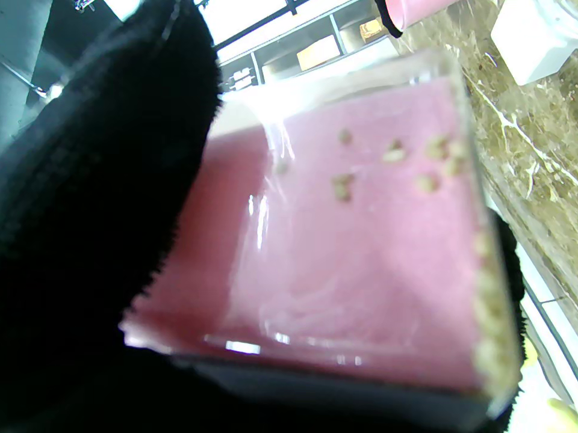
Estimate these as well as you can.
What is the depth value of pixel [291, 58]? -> approximately 38.7 inches
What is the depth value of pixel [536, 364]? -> approximately 17.0 inches
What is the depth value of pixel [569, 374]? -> approximately 16.5 inches
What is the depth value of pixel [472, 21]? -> approximately 14.3 inches
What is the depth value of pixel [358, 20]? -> approximately 37.2 inches
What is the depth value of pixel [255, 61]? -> approximately 39.5 inches
